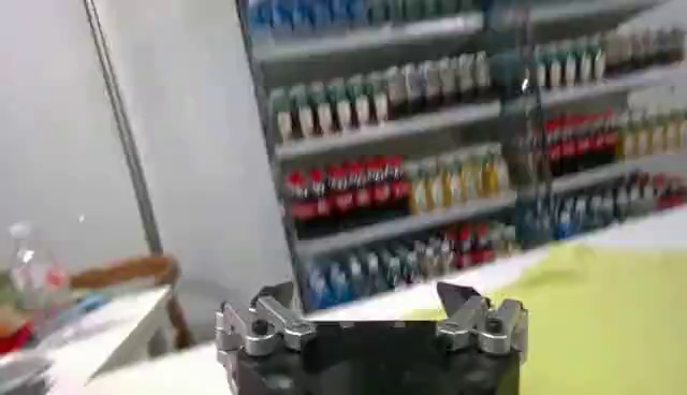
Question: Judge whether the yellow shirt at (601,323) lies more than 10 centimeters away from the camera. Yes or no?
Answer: yes

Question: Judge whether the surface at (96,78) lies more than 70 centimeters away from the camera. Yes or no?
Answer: yes

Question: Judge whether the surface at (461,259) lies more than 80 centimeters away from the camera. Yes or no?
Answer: yes

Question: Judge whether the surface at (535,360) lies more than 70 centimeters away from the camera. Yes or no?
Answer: no

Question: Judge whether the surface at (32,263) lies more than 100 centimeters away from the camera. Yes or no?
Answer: no

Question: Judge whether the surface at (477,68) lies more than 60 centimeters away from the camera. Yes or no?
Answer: yes

